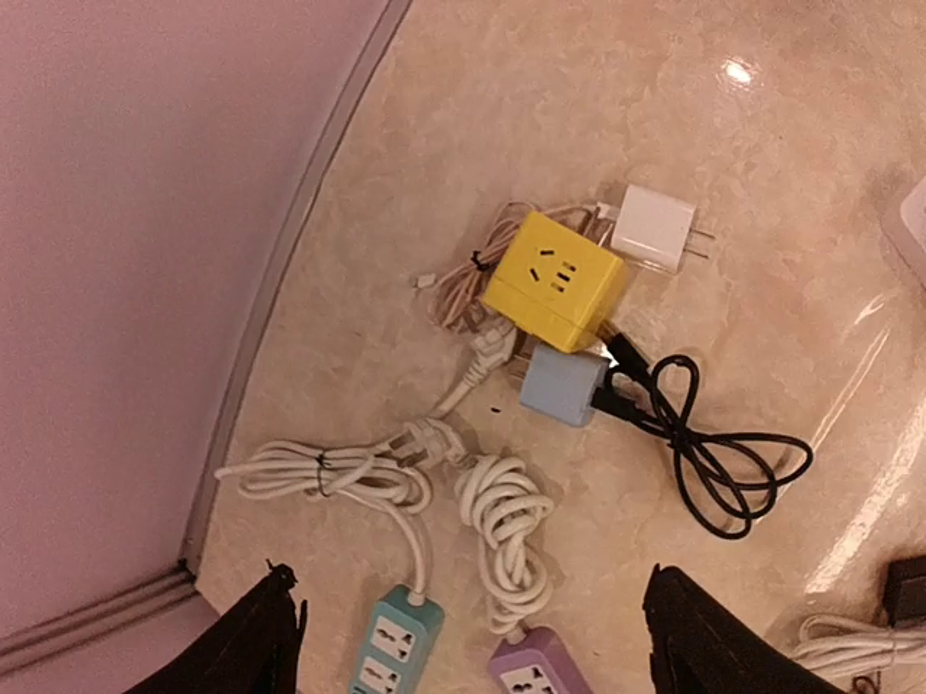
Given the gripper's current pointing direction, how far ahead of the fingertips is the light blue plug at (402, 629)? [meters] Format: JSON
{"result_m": 0.158}
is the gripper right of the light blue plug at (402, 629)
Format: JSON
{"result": true}
